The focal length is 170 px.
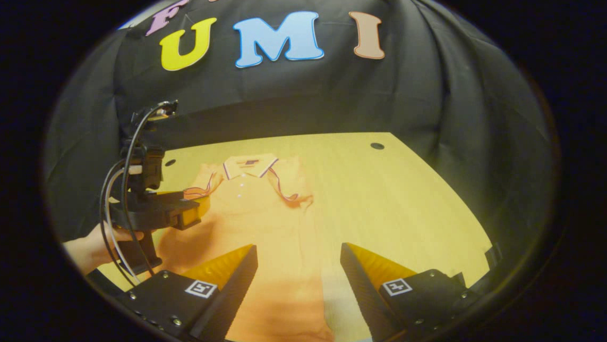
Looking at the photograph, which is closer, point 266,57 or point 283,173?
point 283,173

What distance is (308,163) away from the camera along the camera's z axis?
51.8 centimetres

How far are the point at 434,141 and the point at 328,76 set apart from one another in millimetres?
621

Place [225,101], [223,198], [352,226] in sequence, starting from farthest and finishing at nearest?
1. [225,101]
2. [223,198]
3. [352,226]

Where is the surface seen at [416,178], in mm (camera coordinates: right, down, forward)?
(335, 23, 424)

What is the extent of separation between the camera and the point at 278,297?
0.634 feet

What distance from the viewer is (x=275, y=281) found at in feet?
0.72

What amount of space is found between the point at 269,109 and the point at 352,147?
0.37 metres

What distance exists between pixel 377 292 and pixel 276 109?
0.69m

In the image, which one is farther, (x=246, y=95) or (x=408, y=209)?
(x=246, y=95)

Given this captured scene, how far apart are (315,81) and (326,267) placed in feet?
2.21

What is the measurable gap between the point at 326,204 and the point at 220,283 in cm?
31.5

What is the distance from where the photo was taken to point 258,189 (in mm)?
416

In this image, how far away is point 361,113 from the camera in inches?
26.20

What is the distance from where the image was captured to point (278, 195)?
395 millimetres

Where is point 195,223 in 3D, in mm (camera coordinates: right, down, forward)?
(-174, 96, 221)

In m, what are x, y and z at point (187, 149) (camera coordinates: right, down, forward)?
(-0.547, -0.117, 0.658)

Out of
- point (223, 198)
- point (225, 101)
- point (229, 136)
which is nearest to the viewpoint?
point (223, 198)

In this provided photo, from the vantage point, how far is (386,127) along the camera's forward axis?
2.321 ft

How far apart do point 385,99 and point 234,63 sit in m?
0.66

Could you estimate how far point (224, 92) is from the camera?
572 millimetres

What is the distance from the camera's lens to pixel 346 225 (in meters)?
0.32

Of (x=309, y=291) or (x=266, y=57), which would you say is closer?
(x=309, y=291)
